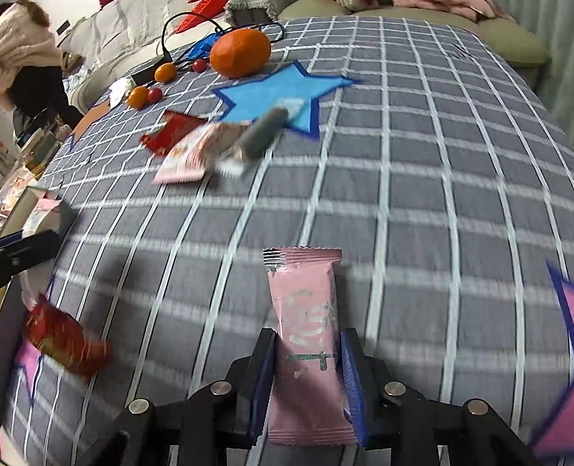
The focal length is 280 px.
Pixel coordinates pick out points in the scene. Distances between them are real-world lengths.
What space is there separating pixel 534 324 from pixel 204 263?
0.648ft

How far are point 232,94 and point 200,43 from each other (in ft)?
0.879

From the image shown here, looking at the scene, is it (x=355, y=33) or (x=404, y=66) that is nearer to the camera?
(x=404, y=66)

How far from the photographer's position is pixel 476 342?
0.104 metres

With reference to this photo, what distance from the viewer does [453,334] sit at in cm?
11.0

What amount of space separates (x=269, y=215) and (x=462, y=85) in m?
0.251

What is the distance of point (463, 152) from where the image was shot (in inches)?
6.65

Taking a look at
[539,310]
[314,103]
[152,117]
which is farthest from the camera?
[152,117]

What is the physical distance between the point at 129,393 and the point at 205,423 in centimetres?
11.4

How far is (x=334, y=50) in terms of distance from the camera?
0.305 m

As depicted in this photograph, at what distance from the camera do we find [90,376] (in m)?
0.135

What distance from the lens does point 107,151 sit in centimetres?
29.9

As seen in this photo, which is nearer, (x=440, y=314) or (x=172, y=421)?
(x=172, y=421)

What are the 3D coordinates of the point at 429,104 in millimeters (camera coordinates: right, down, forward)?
(125, -122, 207)

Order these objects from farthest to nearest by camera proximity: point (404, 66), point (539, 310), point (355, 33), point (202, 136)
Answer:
point (355, 33), point (404, 66), point (202, 136), point (539, 310)

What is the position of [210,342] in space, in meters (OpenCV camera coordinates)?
(-0.042, 0.058, 0.136)

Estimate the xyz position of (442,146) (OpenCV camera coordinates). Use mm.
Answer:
(114, -68, 175)

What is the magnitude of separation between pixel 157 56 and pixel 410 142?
2.108ft

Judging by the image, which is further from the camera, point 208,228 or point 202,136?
point 202,136

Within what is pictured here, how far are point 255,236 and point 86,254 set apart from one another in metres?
0.168

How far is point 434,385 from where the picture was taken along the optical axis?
0.100 metres

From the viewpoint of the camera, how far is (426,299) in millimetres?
123

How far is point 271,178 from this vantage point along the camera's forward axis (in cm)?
18.9
